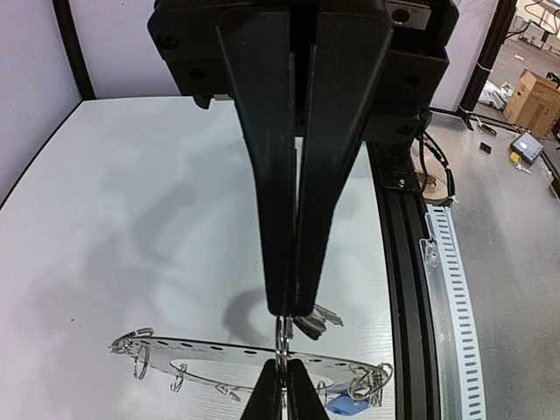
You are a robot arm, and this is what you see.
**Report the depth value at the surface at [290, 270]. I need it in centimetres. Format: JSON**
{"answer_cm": 6.9}

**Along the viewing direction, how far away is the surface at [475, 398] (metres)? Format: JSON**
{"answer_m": 0.265}

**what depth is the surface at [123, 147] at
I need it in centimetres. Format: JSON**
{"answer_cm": 52.8}

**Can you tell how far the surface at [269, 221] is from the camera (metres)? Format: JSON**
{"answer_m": 0.069}

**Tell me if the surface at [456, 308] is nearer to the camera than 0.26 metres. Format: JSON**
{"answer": false}

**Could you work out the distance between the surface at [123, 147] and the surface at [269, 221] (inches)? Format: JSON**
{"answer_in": 22.0}

